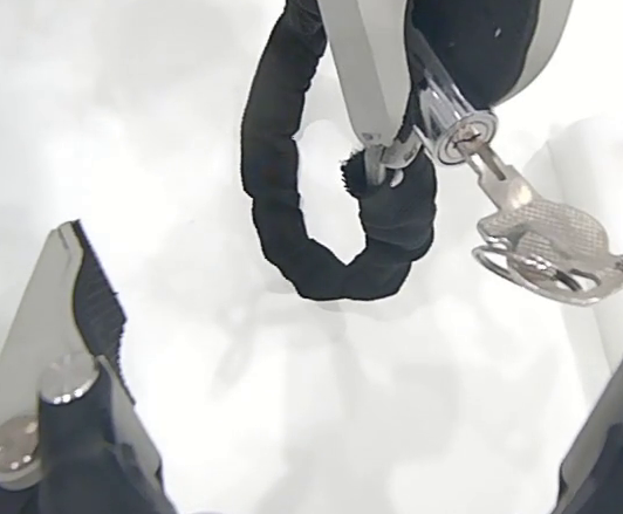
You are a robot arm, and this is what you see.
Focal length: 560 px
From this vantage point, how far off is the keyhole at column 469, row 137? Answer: 129 millimetres
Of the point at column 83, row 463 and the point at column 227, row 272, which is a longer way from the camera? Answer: the point at column 227, row 272
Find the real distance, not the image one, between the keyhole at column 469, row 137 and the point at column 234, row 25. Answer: 293 millimetres
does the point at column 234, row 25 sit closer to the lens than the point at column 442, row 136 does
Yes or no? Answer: no
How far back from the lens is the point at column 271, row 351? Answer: 369 millimetres
